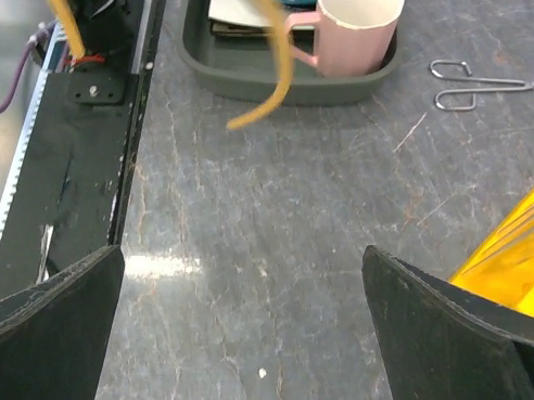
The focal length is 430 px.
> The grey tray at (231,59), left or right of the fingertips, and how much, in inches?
Probably 0.6 in left.
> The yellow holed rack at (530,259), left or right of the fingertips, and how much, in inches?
Probably 9.4 in right.
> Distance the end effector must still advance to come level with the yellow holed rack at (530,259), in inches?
Close to 4.2 in.
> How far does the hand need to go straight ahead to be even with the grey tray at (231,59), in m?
Roughly 0.404 m.
